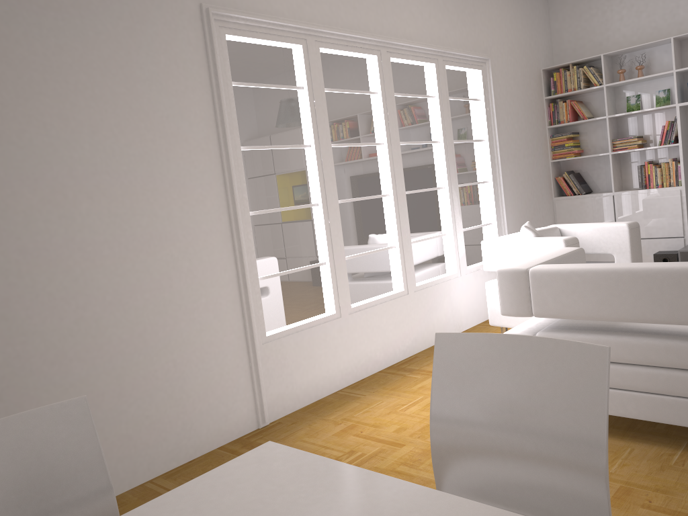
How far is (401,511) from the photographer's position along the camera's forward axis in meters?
1.15

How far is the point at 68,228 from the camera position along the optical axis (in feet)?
9.29

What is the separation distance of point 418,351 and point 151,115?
2.82 m

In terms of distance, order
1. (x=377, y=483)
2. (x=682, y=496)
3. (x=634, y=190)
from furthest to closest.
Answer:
(x=634, y=190) > (x=682, y=496) > (x=377, y=483)

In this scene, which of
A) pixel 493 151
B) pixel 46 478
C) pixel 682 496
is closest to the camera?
pixel 46 478

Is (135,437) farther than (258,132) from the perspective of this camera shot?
No

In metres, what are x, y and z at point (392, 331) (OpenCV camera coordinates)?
(0.38, 0.67, 4.61)

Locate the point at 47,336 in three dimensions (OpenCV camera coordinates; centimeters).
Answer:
(-137, 42, 275)

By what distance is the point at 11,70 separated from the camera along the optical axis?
2.67 m

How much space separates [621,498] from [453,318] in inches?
113

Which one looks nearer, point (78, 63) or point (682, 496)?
point (682, 496)

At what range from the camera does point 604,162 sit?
21.9 feet

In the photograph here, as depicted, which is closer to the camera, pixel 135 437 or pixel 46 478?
pixel 46 478

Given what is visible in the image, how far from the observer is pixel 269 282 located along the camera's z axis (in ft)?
12.4

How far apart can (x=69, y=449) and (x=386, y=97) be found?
3754 millimetres

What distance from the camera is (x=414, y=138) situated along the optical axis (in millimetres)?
4991

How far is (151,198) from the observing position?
10.3ft

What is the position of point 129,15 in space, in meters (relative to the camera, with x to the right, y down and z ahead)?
(-1.12, -1.19, 3.10)

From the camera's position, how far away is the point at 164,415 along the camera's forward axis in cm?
317

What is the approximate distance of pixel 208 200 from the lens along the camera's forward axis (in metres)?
3.42

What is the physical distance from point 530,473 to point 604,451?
8.5 inches

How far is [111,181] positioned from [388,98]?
2.40m

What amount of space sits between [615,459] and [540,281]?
0.88 metres
